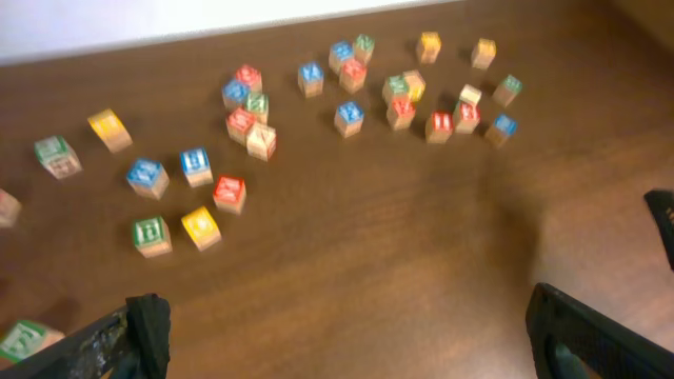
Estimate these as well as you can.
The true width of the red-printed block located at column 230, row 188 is 3.3 cm.
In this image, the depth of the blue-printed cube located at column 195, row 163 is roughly 42.6 cm.
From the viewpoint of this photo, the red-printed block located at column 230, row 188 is 41.6 cm away.
